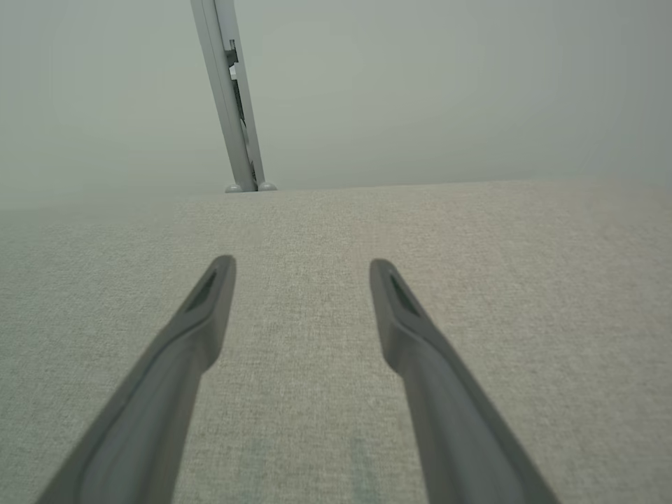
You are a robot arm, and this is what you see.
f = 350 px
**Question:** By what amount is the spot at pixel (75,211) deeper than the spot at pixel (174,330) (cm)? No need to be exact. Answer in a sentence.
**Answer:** Depth difference is 32 cm.

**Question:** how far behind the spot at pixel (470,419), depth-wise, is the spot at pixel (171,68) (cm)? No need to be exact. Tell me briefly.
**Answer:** Approximately 50 cm.

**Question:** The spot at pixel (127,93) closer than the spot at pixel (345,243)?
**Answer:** no

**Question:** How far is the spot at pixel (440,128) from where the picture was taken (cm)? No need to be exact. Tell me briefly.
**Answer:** Roughly 62 cm.

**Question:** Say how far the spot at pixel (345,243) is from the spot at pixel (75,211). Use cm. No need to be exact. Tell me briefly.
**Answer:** About 35 cm apart.

